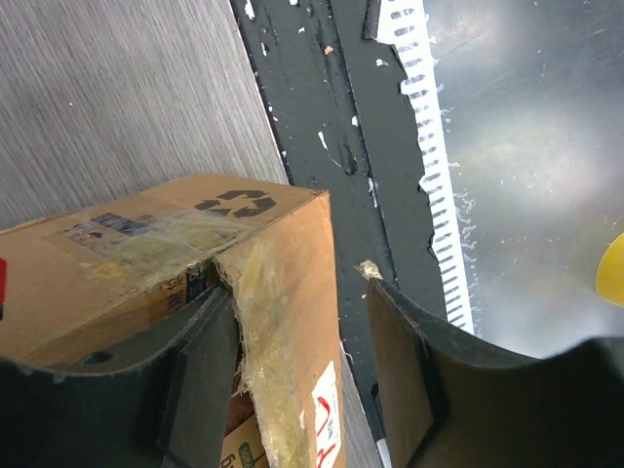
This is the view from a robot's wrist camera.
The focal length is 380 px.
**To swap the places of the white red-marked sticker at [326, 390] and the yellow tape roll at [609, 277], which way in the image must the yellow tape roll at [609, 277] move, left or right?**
Left

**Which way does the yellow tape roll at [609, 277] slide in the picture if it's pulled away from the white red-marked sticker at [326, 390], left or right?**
Right

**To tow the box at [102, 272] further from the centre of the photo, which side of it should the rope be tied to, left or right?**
Left

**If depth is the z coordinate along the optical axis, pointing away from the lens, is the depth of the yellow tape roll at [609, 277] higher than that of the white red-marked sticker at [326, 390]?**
Yes

